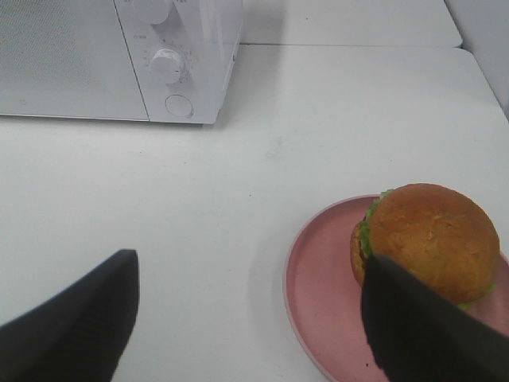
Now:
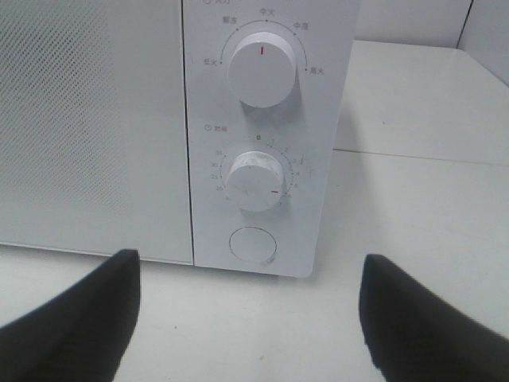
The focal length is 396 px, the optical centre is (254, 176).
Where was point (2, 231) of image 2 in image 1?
[38, 107]
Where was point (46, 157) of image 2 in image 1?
[54, 60]
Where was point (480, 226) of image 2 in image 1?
[342, 90]
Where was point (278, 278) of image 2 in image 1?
[201, 127]
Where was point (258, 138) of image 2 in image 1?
[164, 41]
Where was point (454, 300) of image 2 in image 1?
[302, 132]
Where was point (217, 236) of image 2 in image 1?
[158, 102]
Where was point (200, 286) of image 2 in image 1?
[155, 133]
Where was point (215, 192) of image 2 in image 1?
[149, 74]
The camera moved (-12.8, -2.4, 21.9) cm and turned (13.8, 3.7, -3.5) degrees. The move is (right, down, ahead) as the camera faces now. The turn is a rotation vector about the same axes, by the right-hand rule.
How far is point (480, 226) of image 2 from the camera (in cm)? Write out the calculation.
Match in image 1: (342, 90)
Lens distortion: small
Corrected for the turn = (342, 90) rotated by (-13.8, -3.7, 3.5) degrees = (316, 192)
Parallax in x = 316 - 480 = -164 px
Pixels from centre = 316 - 254 = 62 px
Depth = (focal length * move right - pixels from centre * move ahead) / parallax = (396 * (-12.8) - 62 * 21.9) / (-164) = (-5068.8 - 1357.8) / (-164) = -6426.6 / (-164) = 39.2 cm
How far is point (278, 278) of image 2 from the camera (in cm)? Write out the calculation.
Match in image 1: (201, 127)
Lens distortion: small
Corrected for the turn = (201, 127) rotated by (-13.8, -3.7, 3.5) degrees = (175, 219)
Parallax in x = 175 - 278 = -103 px
Pixels from centre = 175 - 254 = -79 px
Depth = (focal length * move right - pixels from centre * move ahead) / parallax = (396 * (-12.8) - (-79) * 21.9) / (-103) = (-5068.8 - (-1730.1)) / (-103) = -3338.7 / (-103) = 32.4 cm
